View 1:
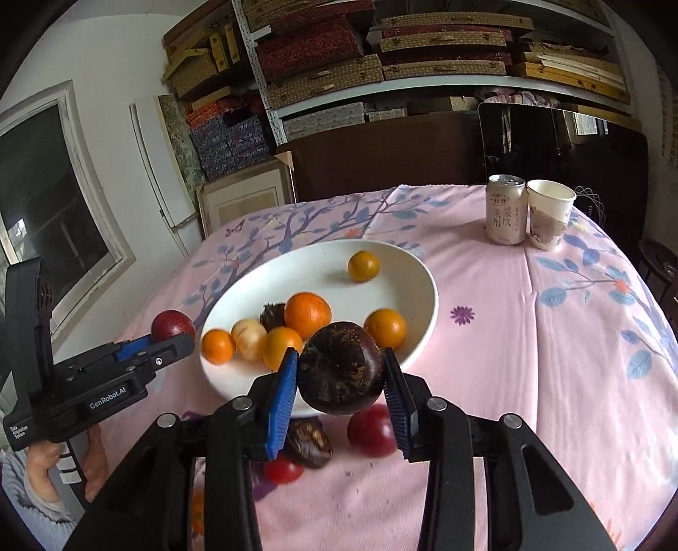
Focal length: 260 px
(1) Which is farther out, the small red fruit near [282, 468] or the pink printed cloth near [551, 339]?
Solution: That would be the pink printed cloth.
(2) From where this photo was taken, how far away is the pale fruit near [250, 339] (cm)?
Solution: Its depth is about 22.8 centimetres.
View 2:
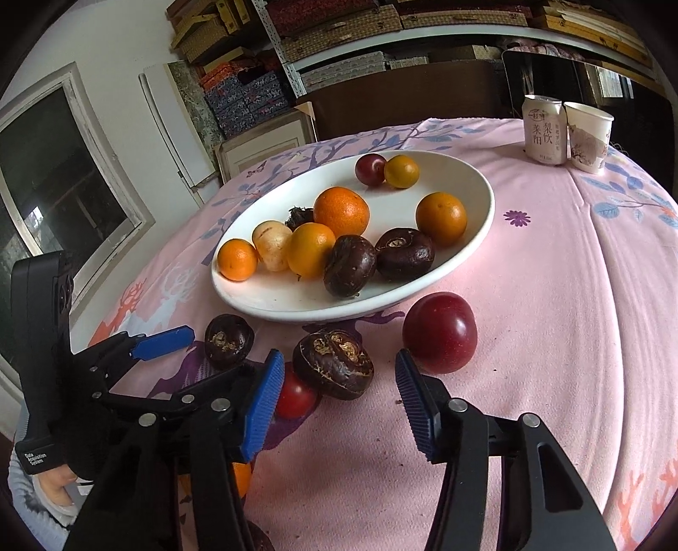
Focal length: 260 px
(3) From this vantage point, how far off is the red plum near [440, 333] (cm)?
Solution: Estimated at 11.0 centimetres.
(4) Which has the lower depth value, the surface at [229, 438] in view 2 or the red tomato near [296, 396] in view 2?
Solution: It's the surface at [229, 438] in view 2.
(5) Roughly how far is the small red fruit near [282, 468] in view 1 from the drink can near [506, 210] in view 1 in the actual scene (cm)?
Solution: Somewhere around 36.9 centimetres.
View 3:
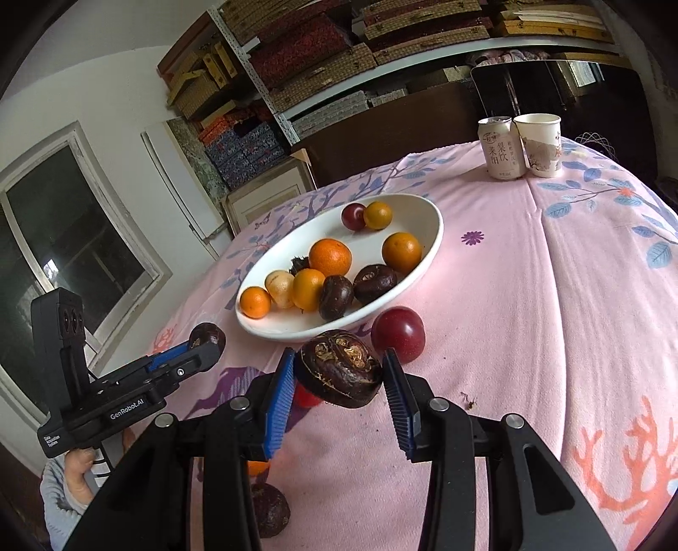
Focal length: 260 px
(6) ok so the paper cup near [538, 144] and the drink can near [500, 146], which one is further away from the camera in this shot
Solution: The drink can, it's more distant.
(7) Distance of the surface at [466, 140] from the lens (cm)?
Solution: The surface at [466, 140] sits about 87.7 centimetres away.
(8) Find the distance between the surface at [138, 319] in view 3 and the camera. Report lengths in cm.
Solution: Somewhere near 100.6 centimetres.
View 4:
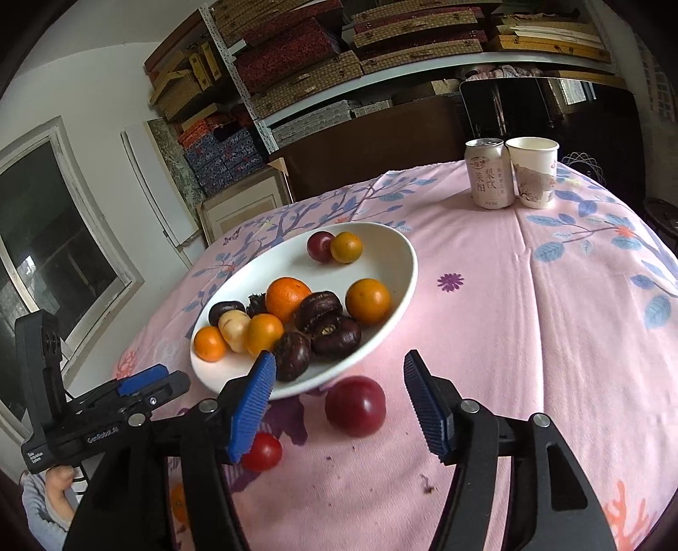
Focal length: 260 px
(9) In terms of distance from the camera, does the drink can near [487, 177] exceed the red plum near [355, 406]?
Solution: yes
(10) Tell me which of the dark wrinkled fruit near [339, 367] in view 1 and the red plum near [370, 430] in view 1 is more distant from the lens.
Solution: The red plum, I'd say.
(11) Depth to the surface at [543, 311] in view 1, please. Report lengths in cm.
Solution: Roughly 20.7 centimetres.
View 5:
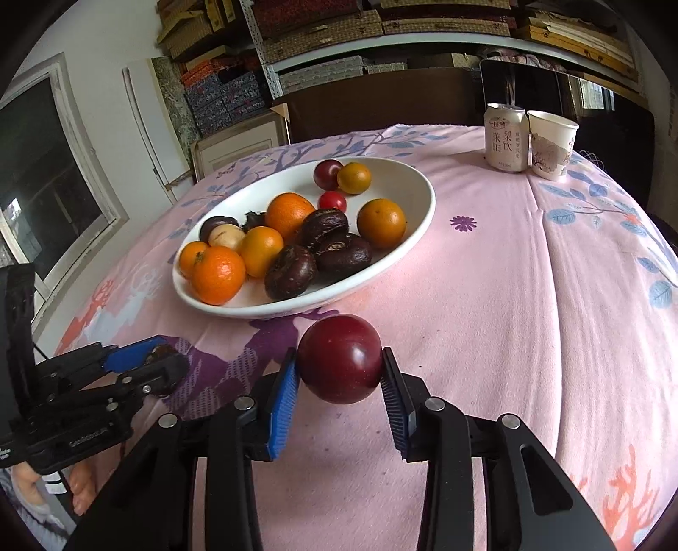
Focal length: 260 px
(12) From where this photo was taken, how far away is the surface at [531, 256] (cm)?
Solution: It's 16.5 centimetres away.
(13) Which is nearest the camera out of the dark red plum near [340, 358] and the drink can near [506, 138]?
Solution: The dark red plum sits closer.
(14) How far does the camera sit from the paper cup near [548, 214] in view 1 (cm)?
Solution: It's about 24.2 centimetres away.
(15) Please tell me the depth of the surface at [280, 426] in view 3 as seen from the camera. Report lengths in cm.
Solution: The surface at [280, 426] in view 3 sits about 7.8 centimetres away.
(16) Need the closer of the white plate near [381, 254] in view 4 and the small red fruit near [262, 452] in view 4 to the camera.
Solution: The small red fruit is nearer the lens.
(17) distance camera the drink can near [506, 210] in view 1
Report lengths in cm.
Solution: 28.1 centimetres, roughly.
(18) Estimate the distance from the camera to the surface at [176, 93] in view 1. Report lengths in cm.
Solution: 100.9 centimetres from the camera.
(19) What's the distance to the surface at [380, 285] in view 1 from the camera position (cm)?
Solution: It's 30.2 centimetres away.
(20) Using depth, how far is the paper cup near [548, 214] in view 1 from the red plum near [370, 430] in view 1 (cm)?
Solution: roughly 32.0 centimetres
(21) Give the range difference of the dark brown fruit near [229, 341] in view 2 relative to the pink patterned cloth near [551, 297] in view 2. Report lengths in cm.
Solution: The gap is 4.3 centimetres.
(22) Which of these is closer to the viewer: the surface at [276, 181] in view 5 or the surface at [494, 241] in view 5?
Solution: The surface at [494, 241] in view 5, by the look of it.
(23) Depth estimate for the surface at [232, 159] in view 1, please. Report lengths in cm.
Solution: The depth is 127.2 centimetres.
